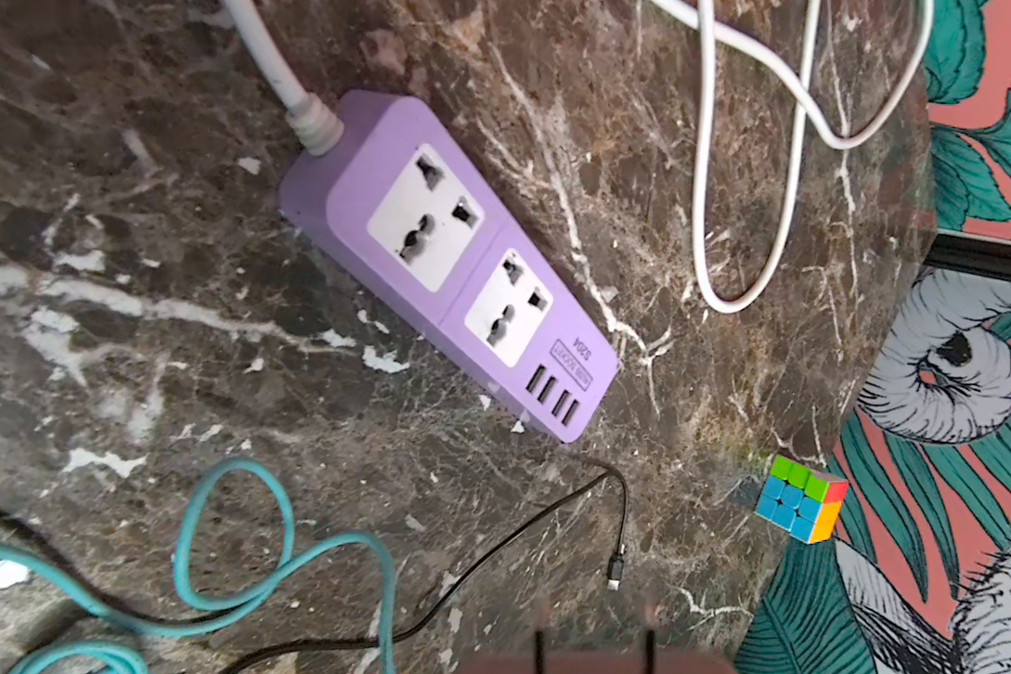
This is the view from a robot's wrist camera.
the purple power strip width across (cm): 5
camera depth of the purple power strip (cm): 21
